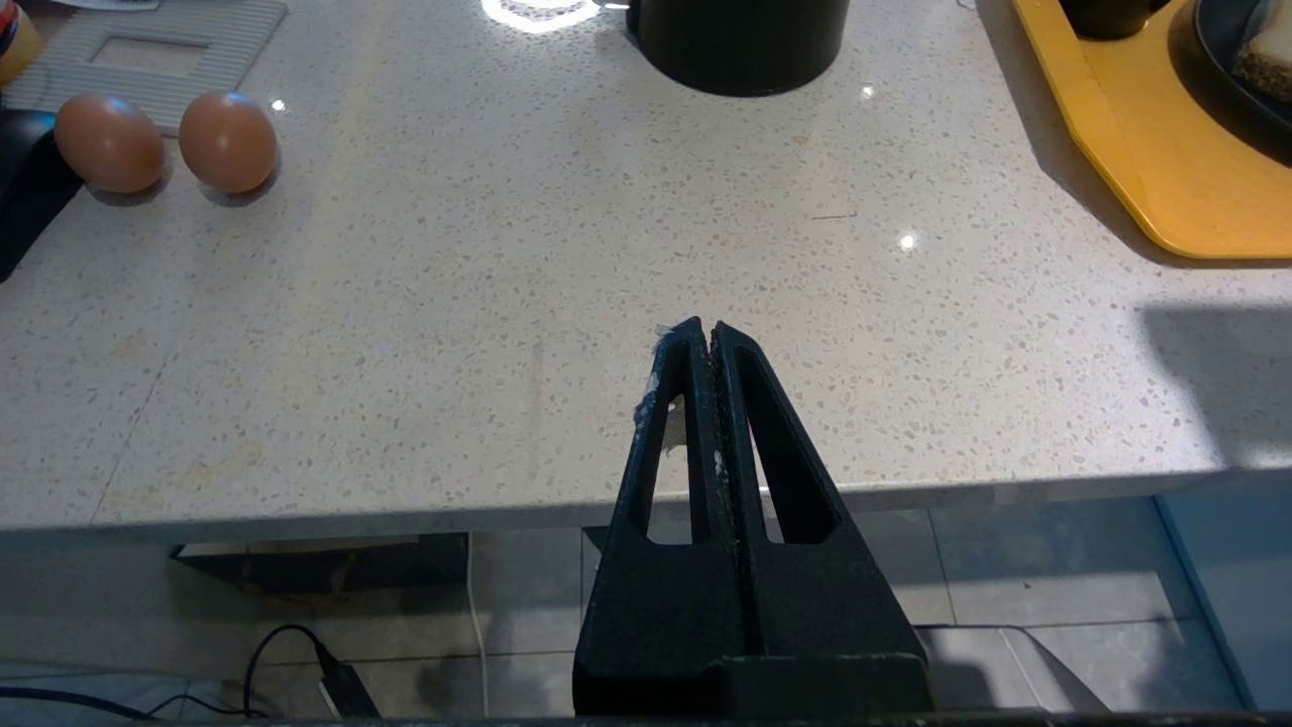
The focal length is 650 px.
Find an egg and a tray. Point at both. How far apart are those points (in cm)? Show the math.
Egg: at (226, 129), depth: about 33.0 cm
Tray: at (1199, 188), depth: about 36.2 cm
Difference across the image: about 52.8 cm
Depth difference = 36.2 - 33.0 = 3.2 cm
Straight-line distance = sqrt(difference across the image^2 + depth difference^2) = sqrt(52.8^2 + 3.2^2) = 52.9 cm
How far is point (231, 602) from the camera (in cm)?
105.0
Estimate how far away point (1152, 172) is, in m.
0.367
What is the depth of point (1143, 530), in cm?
112.4
